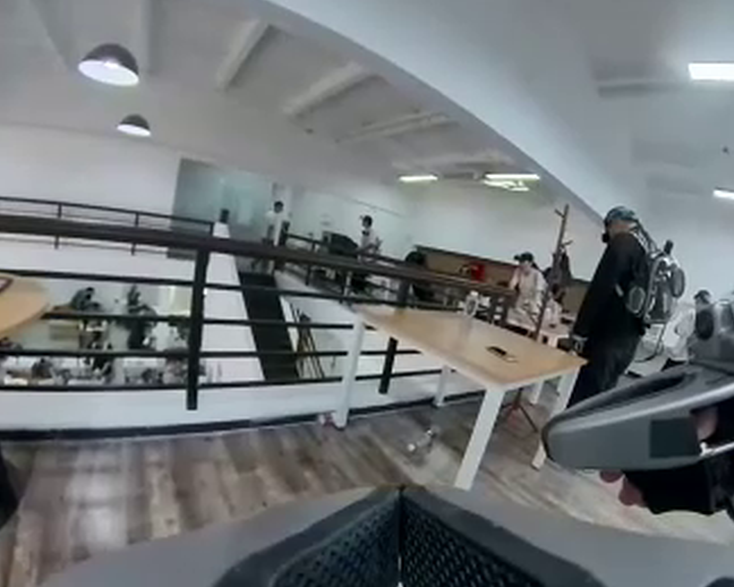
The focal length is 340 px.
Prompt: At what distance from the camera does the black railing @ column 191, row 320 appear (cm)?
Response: I'd say 159.6 cm.

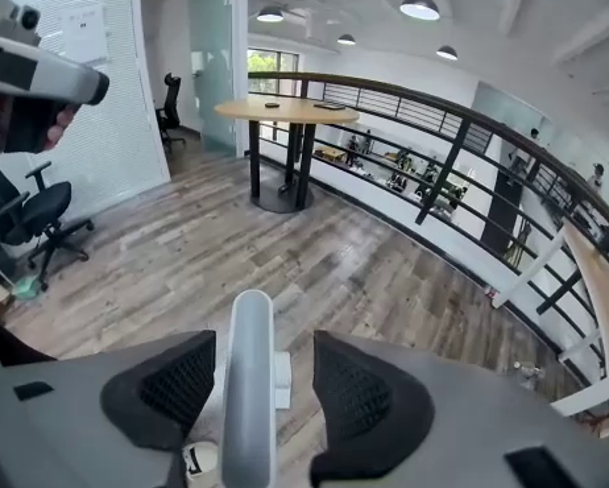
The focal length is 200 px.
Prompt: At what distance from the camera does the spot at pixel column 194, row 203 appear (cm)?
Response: I'd say 150.1 cm.

